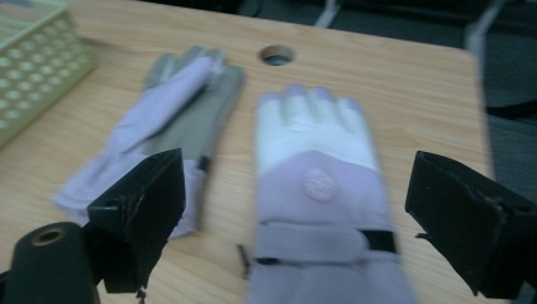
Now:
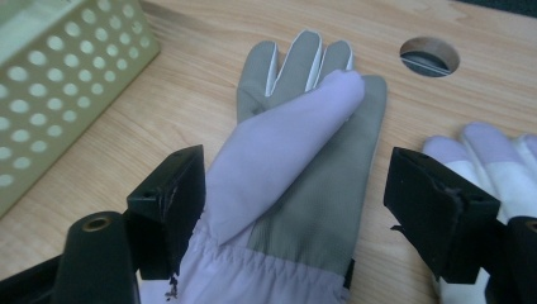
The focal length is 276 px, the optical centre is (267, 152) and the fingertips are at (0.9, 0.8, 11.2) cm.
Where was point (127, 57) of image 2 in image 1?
[69, 68]
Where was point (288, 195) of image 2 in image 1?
[169, 128]
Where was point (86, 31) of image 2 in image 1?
[37, 47]
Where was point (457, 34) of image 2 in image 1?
[296, 42]
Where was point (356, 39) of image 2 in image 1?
[231, 49]
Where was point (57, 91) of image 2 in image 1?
[17, 86]
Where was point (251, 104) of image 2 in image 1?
[150, 85]
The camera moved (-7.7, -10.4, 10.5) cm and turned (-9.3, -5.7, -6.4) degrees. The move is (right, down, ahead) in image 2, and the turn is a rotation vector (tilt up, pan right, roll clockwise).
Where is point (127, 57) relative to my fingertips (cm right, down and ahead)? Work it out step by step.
Same point in image 1: (69, 68)
Lens distortion: small
Corrected for the turn = (69, 68) rotated by (9.3, 5.7, 6.4) degrees = (109, 3)
Disparity in y = 3 - 57 = -54 px
Pixels from centre = 3 - 152 = -149 px
Depth = (focal length * move down - pixels from centre * move ahead) / disparity = (276 * (-10.4) - (-149) * 10.5) / (-54) = (-2870.4 - (-1564.5)) / (-54) = -1305.9 / (-54) = 24.2 cm
Right of the camera: about -12.4 cm
Down from the camera: about -8.5 cm
From the fingertips = (right, down, depth) - fingertips = (-12.4, -8.5, 24.2) - (0.9, 0.8, 11.2) = (-13.3, -9.3, 13.0) cm
If I closed now, would that point be between the fingertips? no
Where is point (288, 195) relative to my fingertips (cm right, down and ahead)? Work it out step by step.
Same point in image 1: (169, 128)
Lens distortion: small
Corrected for the turn = (169, 128) rotated by (9.3, 5.7, 6.4) degrees = (202, 74)
Disparity in y = 74 - 195 = -121 px
Pixels from centre = 74 - 152 = -78 px
Depth = (focal length * move down - pixels from centre * move ahead) / disparity = (276 * (-10.4) - (-78) * 10.5) / (-121) = (-2870.4 - (-819)) / (-121) = -2051.4 / (-121) = 17.0 cm
Right of the camera = (x - centre x) * depth / focal length = (288 - 267) * 17.0 / 276 = 1.3 cm
Down from the camera = (y - centre y) * depth / focal length = (195 - 152) * 17.0 / 276 = 2.6 cm
From the fingertips = (right, down, depth) - fingertips = (1.3, 2.6, 17.0) - (0.9, 0.8, 11.2) = (0.4, 1.8, 5.8) cm
If I closed now, would that point be between the fingertips? no
